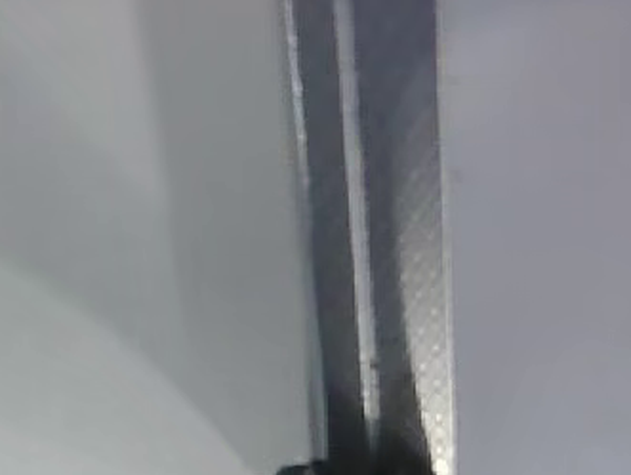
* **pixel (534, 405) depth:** 0.165 metres.
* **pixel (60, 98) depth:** 0.143 metres.
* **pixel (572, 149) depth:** 0.150 metres.
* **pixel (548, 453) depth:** 0.168 metres.
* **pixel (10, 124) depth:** 0.144 metres.
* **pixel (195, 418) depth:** 0.162 metres.
